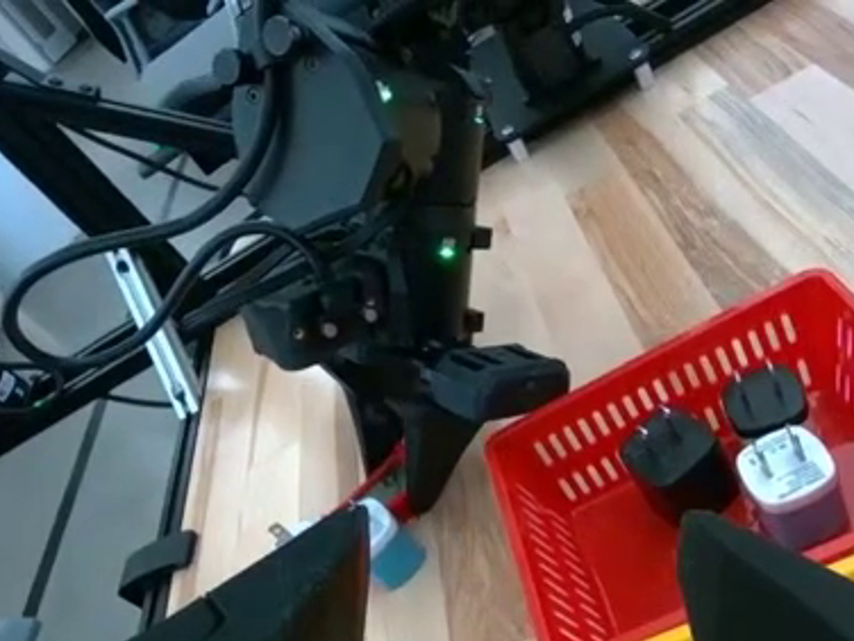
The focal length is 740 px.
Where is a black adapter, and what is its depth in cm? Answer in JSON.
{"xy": [673, 458], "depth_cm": 28.8}
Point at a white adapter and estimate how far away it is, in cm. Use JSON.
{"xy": [780, 480], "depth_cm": 26.2}
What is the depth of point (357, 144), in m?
0.253
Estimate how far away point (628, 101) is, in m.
0.558
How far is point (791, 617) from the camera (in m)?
0.077
